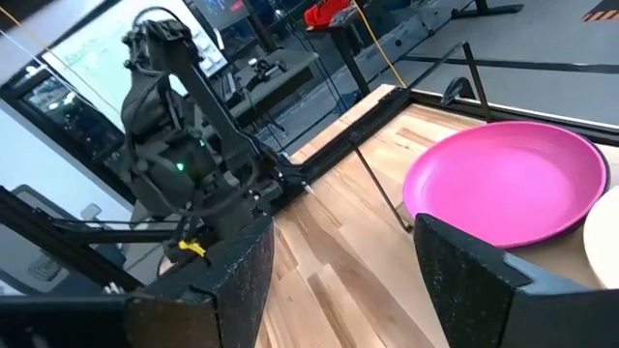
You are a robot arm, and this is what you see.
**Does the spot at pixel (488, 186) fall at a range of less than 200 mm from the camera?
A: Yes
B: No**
B

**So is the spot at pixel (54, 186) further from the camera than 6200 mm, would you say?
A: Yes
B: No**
B

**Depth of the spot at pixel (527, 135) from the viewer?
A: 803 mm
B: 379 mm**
B

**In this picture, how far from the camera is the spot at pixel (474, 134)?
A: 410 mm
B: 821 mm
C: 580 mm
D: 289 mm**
A

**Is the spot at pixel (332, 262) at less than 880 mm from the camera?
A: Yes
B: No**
A

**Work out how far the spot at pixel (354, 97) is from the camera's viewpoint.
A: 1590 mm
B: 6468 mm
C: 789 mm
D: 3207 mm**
D

